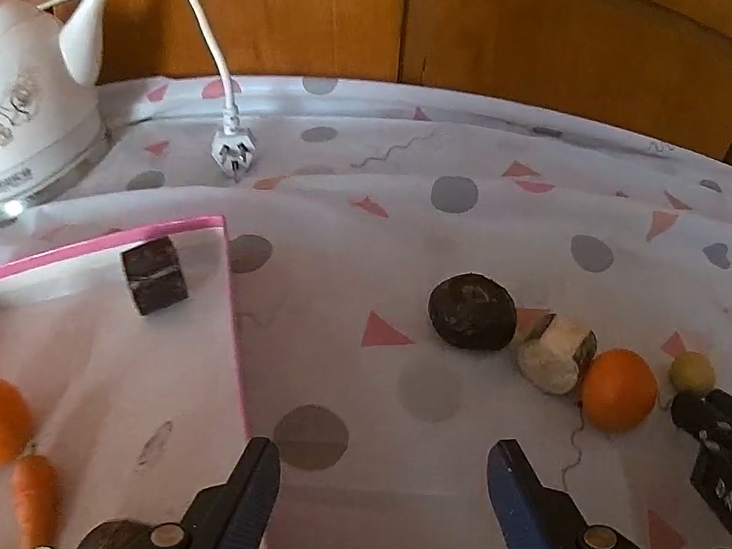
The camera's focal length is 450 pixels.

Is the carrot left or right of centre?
left
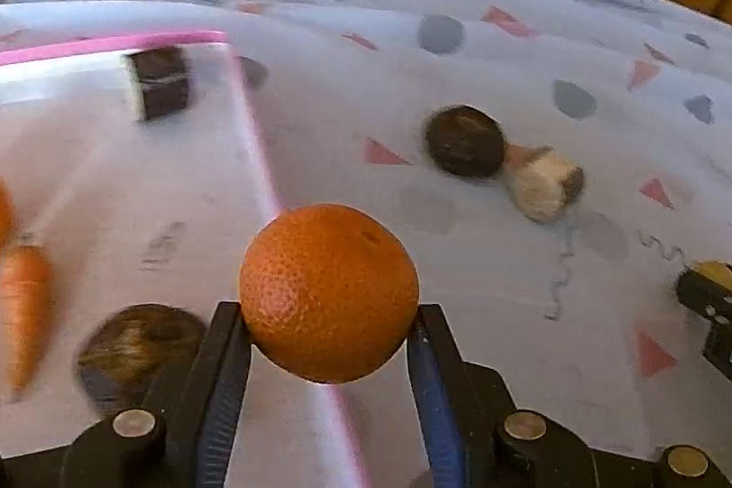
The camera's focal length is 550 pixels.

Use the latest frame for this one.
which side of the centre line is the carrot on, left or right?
left
